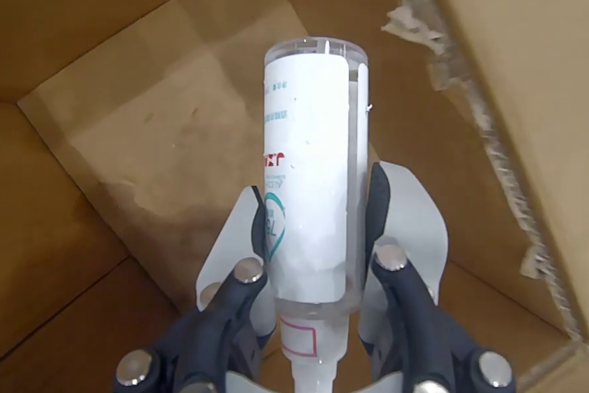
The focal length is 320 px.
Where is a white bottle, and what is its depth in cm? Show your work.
Position in the image: (316, 79)
Endpoints: (267, 218), (364, 218)
Size in pixels = 364 − 267 = 97 px
Real size ≈ 3.3 cm
Distance from the camera = focal length × real size ÷ size in pixels = 320 × 3.3 ÷ 97 = 10.9 cm
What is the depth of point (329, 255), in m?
0.106
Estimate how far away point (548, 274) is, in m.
0.140
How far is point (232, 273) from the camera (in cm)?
9.0
